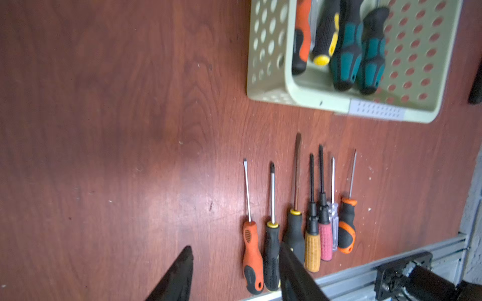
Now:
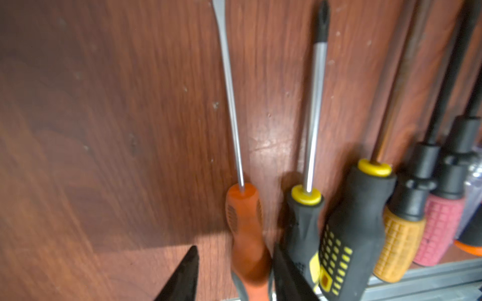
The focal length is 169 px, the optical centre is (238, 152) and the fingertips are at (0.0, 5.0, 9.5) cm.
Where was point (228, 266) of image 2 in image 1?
[239, 271]
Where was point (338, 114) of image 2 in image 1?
[280, 192]
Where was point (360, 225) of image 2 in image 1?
[294, 236]
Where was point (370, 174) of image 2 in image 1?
[294, 214]
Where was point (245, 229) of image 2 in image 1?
[253, 240]
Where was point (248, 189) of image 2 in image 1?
[251, 222]
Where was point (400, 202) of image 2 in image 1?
[309, 227]
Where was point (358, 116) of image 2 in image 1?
[287, 192]
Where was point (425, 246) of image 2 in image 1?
[324, 249]
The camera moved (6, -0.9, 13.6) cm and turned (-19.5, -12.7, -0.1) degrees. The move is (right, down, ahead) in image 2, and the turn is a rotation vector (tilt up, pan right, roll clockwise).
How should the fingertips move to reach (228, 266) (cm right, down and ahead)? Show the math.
Same point in image 1: (239, 271)
Lens distortion: small, but non-square pixels can throw off triangulation
Estimated depth: about 11.9 cm
Right of the camera: about -0.7 cm
Down from the camera: about 7.5 cm
Offset = (right, down, depth) - fingertips = (-0.7, 7.5, 11.9) - (0.0, 5.0, 9.5) = (-0.7, 2.5, 2.4) cm
Would closing now pinch that exact spot? no
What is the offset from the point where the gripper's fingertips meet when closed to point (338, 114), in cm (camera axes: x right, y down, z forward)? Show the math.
Same point in image 1: (280, 192)
Lens distortion: small, but non-square pixels can throw off triangulation
Estimated depth: about 8.2 cm
Right of the camera = (x - centre x) * depth / focal length = (338 - 238) * 8.2 / 169 = 4.9 cm
Down from the camera = (y - centre y) * depth / focal length = (114 - 152) * 8.2 / 169 = -1.8 cm
Offset = (right, down, depth) - fingertips = (4.9, -1.8, 8.2) - (0.0, 5.0, 9.5) = (4.9, -6.8, -1.3) cm
Would closing now pinch that exact spot? no
